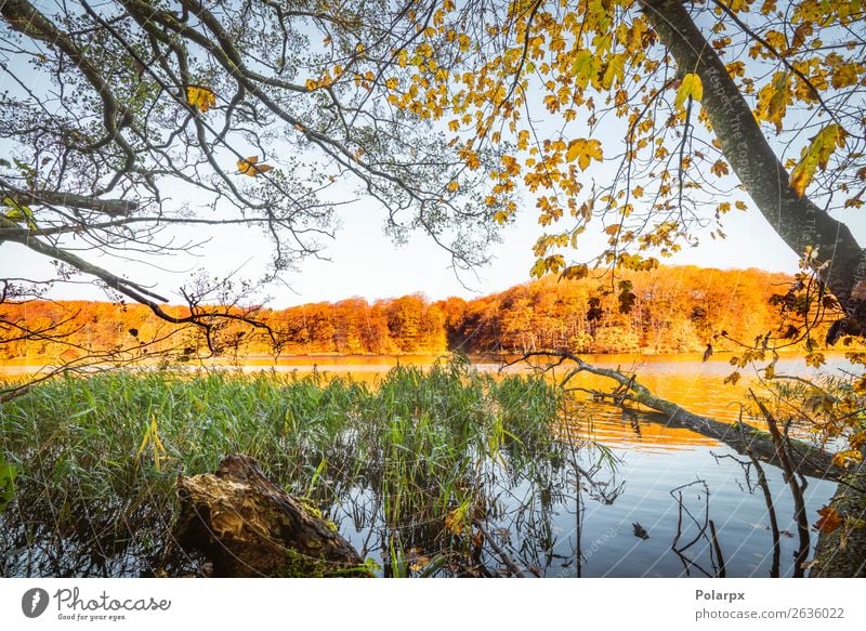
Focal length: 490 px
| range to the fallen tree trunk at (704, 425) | 4.43 m. |
